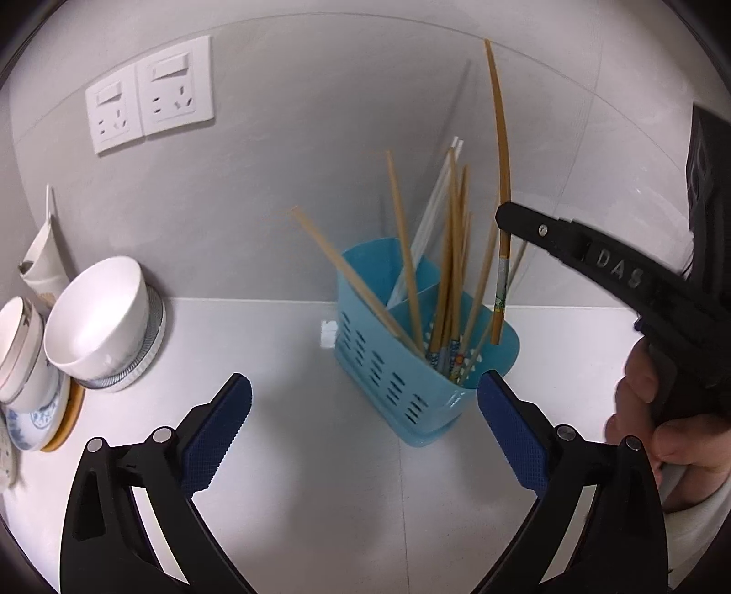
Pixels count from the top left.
* **the blue slotted utensil holder at pixel (389, 379) z distance from camera:** 222 mm
* **the spot at (512, 165) z distance from camera:** 235 mm
* **the spot at (331, 300) z distance from camera:** 367 mm
* **the spot at (260, 239) z distance from camera:** 290 mm
* **the spot at (274, 520) z distance from camera:** 184 mm
* **the spot at (454, 188) z distance from camera:** 215 mm
* **the spot at (389, 391) z distance from camera:** 232 mm
* **the spot at (308, 328) depth value:** 338 mm
